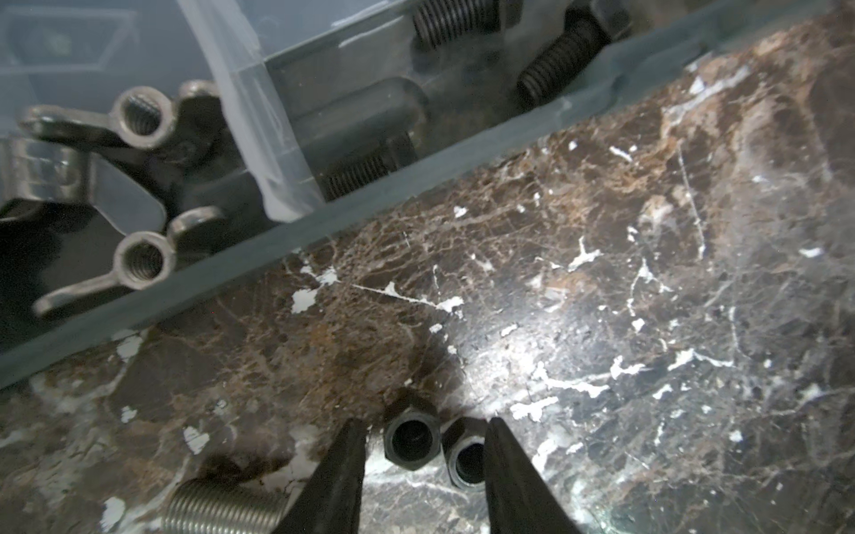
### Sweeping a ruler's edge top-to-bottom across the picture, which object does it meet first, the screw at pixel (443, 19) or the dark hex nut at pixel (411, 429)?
the screw

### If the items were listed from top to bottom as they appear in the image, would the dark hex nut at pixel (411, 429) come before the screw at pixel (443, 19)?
no

